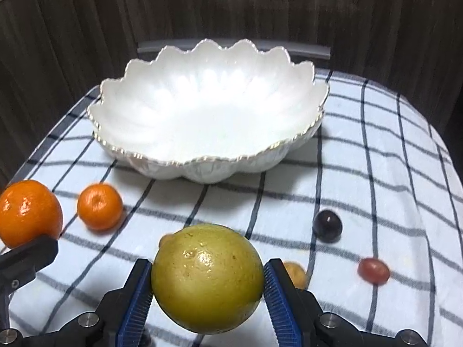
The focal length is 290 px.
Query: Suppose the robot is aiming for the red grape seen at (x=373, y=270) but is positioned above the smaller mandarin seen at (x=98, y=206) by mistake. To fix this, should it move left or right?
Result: right
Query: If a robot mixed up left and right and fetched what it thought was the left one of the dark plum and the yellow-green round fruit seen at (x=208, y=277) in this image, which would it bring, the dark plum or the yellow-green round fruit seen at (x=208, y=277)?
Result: the dark plum
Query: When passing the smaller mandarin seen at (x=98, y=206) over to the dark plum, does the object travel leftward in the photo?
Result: no
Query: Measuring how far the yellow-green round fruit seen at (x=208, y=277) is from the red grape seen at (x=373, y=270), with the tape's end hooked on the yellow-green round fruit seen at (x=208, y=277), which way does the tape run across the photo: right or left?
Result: right
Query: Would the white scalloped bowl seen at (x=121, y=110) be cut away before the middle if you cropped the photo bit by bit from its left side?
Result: yes
